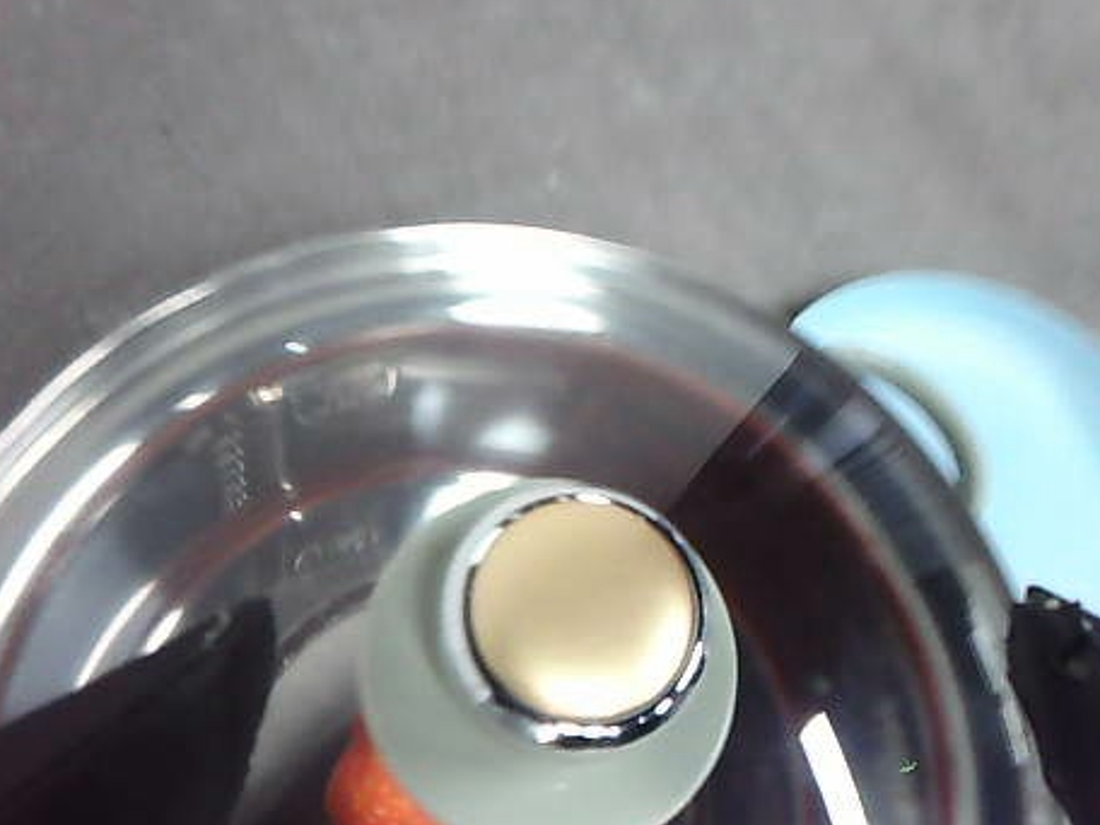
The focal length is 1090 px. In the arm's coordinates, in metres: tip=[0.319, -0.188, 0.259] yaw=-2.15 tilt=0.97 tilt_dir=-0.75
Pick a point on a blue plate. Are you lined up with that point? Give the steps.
Blue plate: pixel (1067, 454)
Spot straight below the gripper: (552, 786)
Offset right in the picture ~ 0.251 m
Offset up in the picture ~ 0.203 m
Picture right, in the arm's axes = (cos(yaw), sin(yaw)) = (cos(-2.15), sin(-2.15)) = (-0.547, -0.837)
Picture up, in the arm's axes = (-sin(yaw), cos(yaw)) = (0.837, -0.547)
Move = offset right * picture right + offset up * picture up = 0.251 * (-0.547, -0.837) + 0.203 * (0.837, -0.547) = (0.033, -0.321) m
New position = tip + move = (0.319, -0.188) + (0.033, -0.321) = (0.352, -0.509) m
Length of the move = sqrt(0.033**2 + (-0.321)**2) = 0.323 m
Lined up (within 0.02 m)? 0.323 >= 0.02, so no
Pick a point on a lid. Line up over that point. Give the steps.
Lid: pixel (273, 435)
Spot straight below the gripper: (552, 786)
Offset right in the picture ~ -0.064 m
Offset up in the picture ~ 0.093 m
Picture right, in the arm's axes = (cos(yaw), sin(yaw)) = (cos(-2.15), sin(-2.15)) = (-0.547, -0.837)
Picture up, in the arm's axes = (-sin(yaw), cos(yaw)) = (0.837, -0.547)
Move = offset right * picture right + offset up * picture up = -0.064 * (-0.547, -0.837) + 0.093 * (0.837, -0.547) = (0.113, 0.003) m
New position = tip + move = (0.319, -0.188) + (0.113, 0.003) = (0.432, -0.185) m
Length of the move = sqrt(0.113**2 + 0.003**2) = 0.113 m
Already lined up (within 0.02 m)? 0.113 >= 0.02, so no
